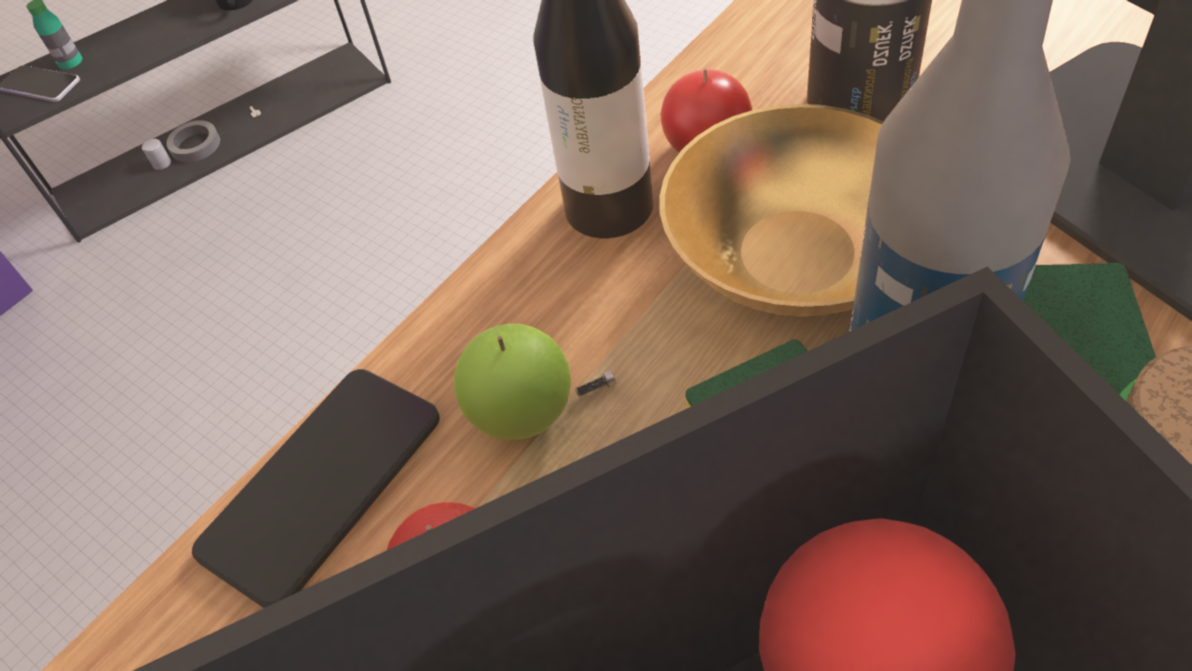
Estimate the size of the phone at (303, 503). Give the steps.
Real size ≈ 14.2 cm
Endpoints: (230, 584), (407, 390)
Size in the image = √((407 - 230)² + (584 - 390)²) = 263 px
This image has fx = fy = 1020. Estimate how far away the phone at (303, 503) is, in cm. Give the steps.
Depth = focal length × real size / size in the image = 1020 × 14.2 / 263 = 55.1 cm
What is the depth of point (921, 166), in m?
0.401
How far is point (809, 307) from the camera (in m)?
0.551
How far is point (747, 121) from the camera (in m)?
0.652
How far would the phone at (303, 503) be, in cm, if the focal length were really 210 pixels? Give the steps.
Depth = focal length × real size / size in the image = 210 × 14.2 / 263 = 11.3 cm
